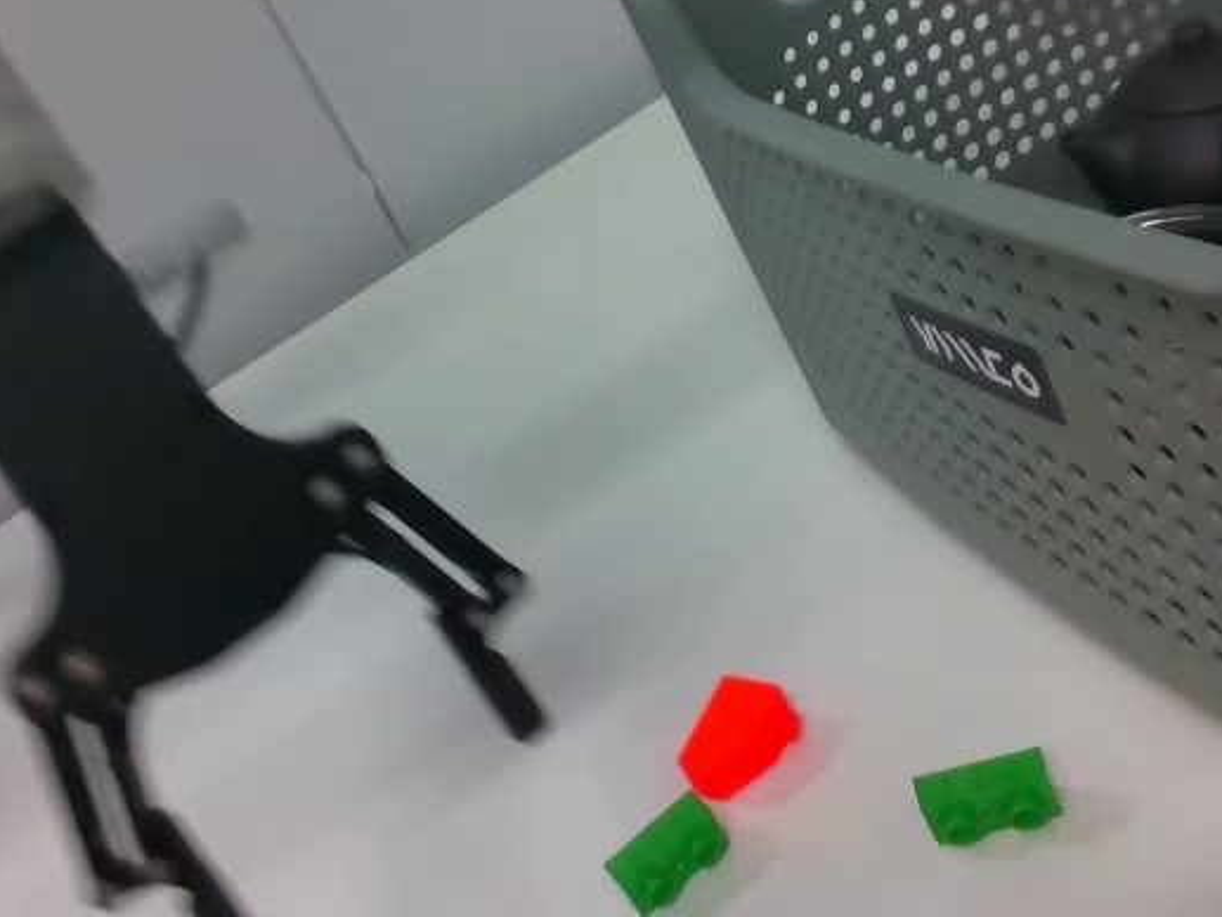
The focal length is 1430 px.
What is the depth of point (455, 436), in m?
0.626
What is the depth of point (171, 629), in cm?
34.3
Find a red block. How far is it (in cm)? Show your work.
Pixel: (741, 731)
Edge pixels: (696, 790), (780, 685)
Apparent span = √((780 − 696)² + (790 − 685)²) = 134 px
Actual span ≈ 3.7 cm
Depth = focal length × actual span ÷ apparent span = 1430 × 3.7 ÷ 134 = 39.5 cm
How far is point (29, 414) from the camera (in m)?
0.334
